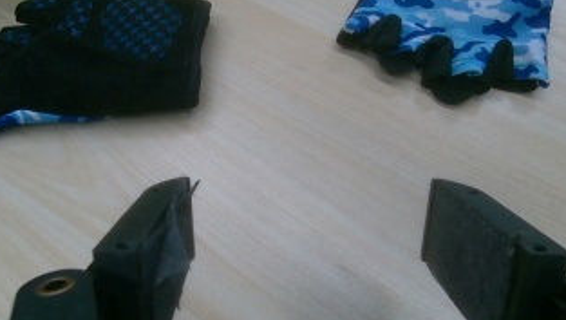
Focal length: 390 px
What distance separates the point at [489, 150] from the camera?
About 16.1cm

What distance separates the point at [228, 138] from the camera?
About 16.8cm

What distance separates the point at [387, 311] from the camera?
About 12.8cm

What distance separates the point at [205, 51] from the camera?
About 19.8cm

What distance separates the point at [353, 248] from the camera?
About 14.0cm

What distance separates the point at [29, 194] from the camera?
About 15.6cm

